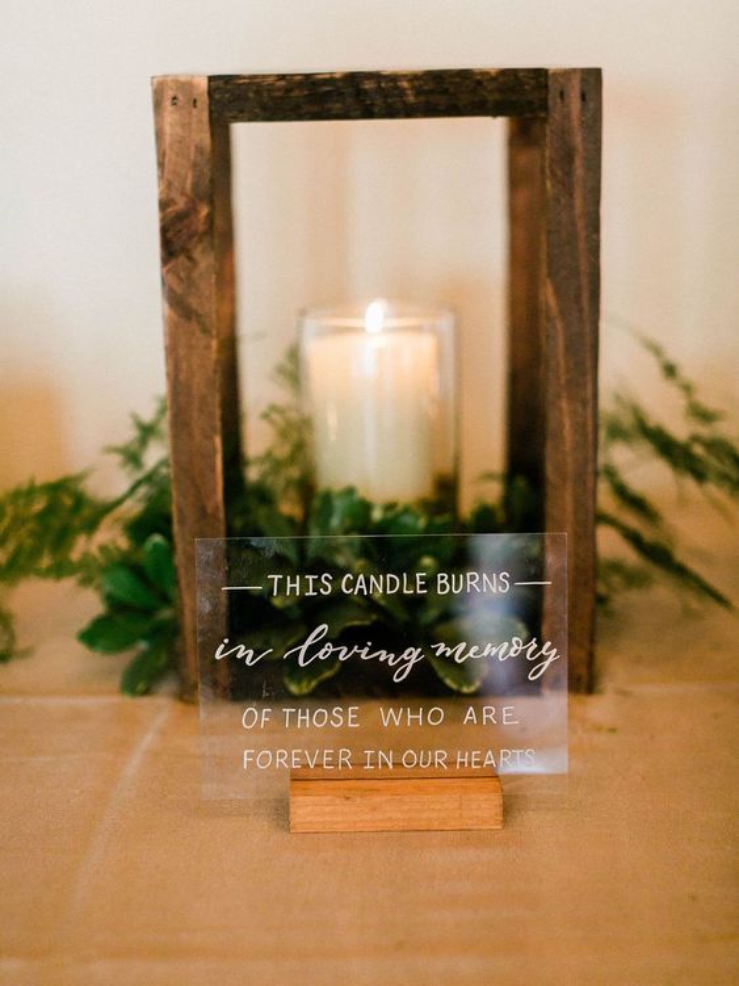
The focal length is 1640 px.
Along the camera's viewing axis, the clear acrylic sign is 32.1 inches out.
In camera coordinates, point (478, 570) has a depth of 31.9 inches.
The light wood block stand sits 30.6 inches from the camera.
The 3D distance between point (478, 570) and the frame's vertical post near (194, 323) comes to 7.7 inches.
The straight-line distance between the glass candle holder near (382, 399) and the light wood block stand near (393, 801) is 11.5 inches.
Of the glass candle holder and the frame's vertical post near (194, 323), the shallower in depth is the frame's vertical post.
